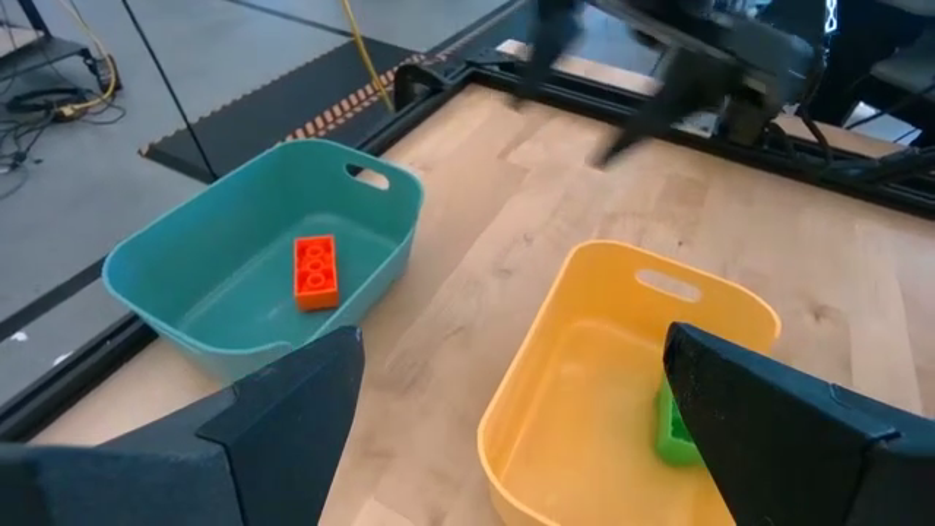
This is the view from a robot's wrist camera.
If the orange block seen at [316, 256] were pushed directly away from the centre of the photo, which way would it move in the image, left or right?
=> Left
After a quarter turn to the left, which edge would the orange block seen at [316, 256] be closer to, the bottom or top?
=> Bottom
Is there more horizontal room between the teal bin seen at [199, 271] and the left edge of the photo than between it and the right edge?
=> No
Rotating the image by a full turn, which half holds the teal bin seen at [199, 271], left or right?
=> Left
